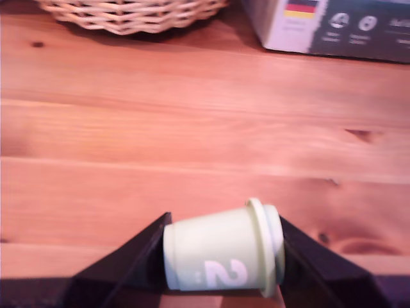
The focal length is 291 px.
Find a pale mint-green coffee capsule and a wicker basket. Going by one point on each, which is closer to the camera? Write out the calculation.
Pale mint-green coffee capsule: pixel (221, 251), depth ≈ 10.2 cm
Wicker basket: pixel (128, 13), depth ≈ 22.5 cm
Comparison: 10.2 < 22.5
Answer: pale mint-green coffee capsule
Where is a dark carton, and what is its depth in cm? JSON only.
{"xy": [339, 29], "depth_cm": 25.4}
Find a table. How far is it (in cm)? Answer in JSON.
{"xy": [192, 128], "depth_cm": 18.8}
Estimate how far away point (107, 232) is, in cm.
13.4
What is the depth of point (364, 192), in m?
0.17
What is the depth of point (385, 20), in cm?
25.1
